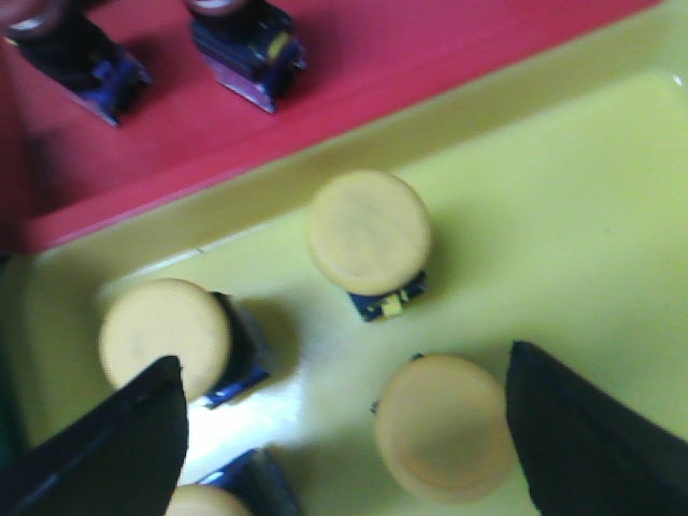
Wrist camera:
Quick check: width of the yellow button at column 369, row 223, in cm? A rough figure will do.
Roughly 4 cm.
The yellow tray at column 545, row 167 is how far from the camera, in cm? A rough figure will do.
Maybe 23 cm.
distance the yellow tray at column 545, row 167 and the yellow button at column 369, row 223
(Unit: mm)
The distance is about 116 mm.
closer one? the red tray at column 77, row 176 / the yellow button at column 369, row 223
The yellow button is the nearer one.
